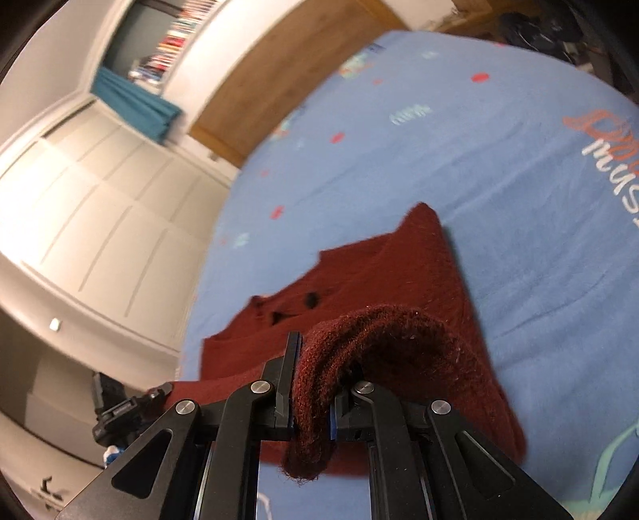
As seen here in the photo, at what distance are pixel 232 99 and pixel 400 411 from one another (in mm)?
1858

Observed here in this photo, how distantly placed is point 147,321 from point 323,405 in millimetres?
1352

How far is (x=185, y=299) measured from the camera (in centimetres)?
128.8

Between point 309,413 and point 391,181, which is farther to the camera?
point 391,181

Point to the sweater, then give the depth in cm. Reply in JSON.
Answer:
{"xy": [399, 272], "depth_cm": 22.3}

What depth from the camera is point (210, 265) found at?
0.930 meters

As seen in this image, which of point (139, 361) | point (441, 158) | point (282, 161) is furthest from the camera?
point (139, 361)

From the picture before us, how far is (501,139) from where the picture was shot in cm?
21.4

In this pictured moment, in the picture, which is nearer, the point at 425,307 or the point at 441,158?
the point at 425,307

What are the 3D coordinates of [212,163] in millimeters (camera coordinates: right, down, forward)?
(-883, -933, 1817)

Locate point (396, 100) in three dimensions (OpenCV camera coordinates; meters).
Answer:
(0.190, -0.407, 0.453)

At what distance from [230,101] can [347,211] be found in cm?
157.0

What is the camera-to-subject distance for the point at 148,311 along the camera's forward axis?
109.5cm

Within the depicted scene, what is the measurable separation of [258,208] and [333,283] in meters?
0.560

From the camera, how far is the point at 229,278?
26.49 inches

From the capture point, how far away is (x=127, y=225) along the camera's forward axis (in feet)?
3.829

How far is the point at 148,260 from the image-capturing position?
1206 mm

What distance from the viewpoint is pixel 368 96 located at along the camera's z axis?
590 millimetres

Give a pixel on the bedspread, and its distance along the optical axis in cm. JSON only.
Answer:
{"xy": [479, 160], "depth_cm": 23.2}
